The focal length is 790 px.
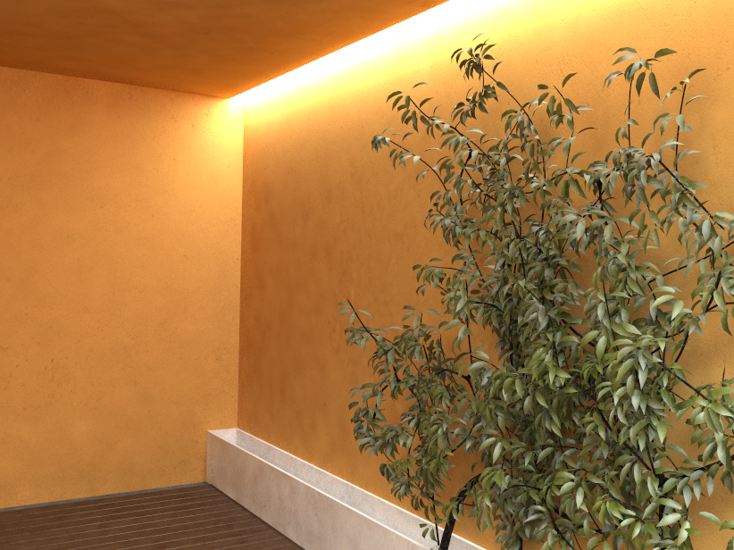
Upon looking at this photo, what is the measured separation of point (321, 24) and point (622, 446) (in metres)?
2.73

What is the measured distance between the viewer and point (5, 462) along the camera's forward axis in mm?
5485

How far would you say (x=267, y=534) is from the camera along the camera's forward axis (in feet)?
16.4

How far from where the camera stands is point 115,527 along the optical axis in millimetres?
5086

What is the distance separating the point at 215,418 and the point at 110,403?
824 millimetres

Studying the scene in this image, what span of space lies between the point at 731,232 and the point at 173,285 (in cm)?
436

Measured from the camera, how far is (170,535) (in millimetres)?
4953

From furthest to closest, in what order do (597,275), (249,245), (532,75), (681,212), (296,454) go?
(249,245)
(296,454)
(532,75)
(681,212)
(597,275)

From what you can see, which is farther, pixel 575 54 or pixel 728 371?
pixel 575 54

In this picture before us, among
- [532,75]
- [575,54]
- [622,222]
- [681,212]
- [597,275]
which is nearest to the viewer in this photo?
[597,275]

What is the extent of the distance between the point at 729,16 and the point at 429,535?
9.10 ft

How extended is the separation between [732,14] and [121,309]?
15.0 ft

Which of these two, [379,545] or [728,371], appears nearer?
[728,371]

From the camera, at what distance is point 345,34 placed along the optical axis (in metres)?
4.41

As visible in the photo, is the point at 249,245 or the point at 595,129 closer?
the point at 595,129

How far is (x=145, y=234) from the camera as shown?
5.94 m

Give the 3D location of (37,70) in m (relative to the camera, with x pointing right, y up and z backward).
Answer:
(-2.24, 1.40, -5.49)

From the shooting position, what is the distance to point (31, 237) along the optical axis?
18.2 ft

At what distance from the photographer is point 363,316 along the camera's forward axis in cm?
468

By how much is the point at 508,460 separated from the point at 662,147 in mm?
1452

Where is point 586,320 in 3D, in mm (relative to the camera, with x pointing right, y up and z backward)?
(728, -150, -2607)

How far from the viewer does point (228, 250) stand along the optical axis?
6.27 m

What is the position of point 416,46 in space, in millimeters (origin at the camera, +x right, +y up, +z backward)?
(267, 1224, -4253)
